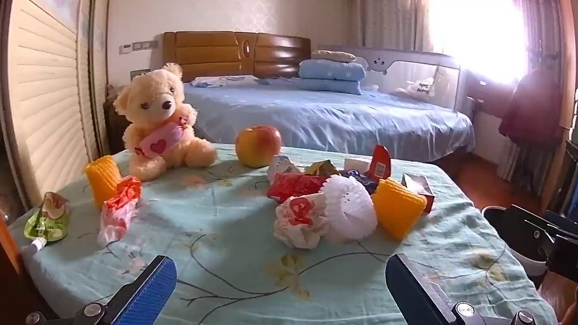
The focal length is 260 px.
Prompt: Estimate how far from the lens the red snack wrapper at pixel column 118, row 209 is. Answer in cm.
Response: 28.5 centimeters

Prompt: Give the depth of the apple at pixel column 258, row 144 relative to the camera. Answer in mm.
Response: 473 millimeters

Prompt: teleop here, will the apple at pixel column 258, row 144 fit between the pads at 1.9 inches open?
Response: Nope

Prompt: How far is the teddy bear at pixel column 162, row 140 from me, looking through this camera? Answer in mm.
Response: 418 millimeters

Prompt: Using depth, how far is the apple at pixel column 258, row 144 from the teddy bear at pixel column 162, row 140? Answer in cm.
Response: 17.9 centimeters

